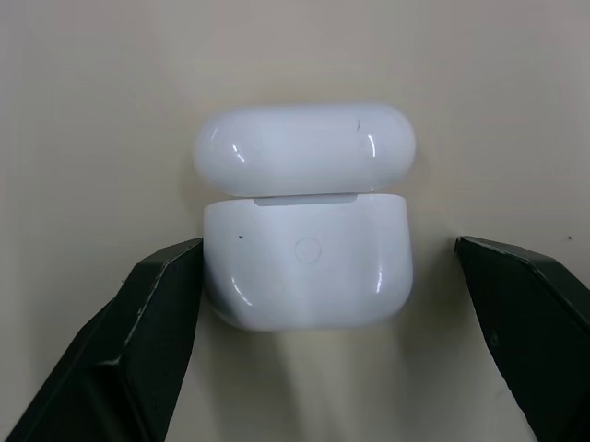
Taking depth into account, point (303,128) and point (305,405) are 7 centimetres apart.
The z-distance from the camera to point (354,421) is 10 centimetres.
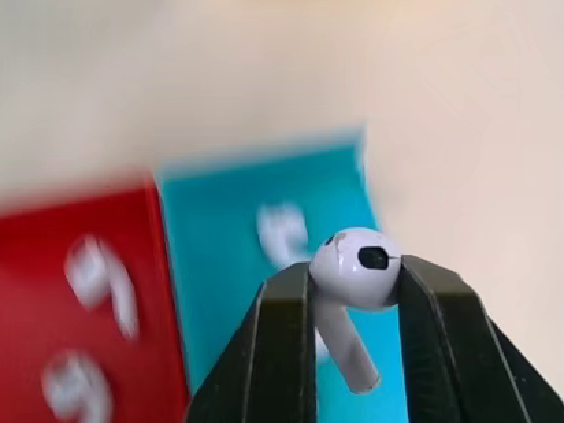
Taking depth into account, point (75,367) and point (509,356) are 17 centimetres apart.
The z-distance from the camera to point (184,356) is 19 centimetres.
